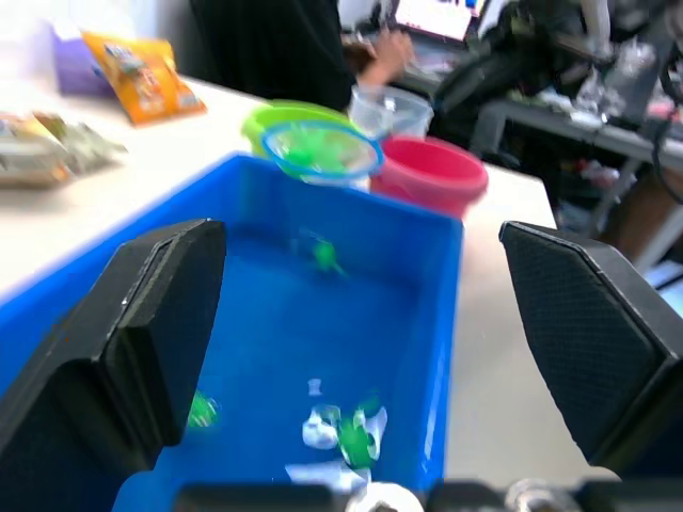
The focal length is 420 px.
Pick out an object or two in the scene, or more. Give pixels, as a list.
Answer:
- clear cup [390,106]

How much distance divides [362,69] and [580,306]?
1071 millimetres

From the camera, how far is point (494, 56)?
32.5 cm

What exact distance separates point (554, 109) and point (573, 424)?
122.7 centimetres

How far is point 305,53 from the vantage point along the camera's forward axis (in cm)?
90.0

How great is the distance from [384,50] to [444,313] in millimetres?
943

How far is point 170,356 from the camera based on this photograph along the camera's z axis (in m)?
0.064

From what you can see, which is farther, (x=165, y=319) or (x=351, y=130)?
(x=351, y=130)

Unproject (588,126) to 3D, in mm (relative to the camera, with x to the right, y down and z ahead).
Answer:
(640, -332, 1055)

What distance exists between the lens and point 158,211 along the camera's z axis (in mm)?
257

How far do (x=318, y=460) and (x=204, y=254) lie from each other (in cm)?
15.8

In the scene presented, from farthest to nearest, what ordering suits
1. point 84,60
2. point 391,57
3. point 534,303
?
1. point 391,57
2. point 84,60
3. point 534,303

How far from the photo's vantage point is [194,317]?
75 millimetres

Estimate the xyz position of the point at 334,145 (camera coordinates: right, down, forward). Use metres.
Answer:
(-0.004, -0.098, 0.371)

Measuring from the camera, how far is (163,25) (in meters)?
0.838

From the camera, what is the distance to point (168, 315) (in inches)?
2.48

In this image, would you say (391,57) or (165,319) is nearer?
(165,319)

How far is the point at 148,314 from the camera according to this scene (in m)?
0.058
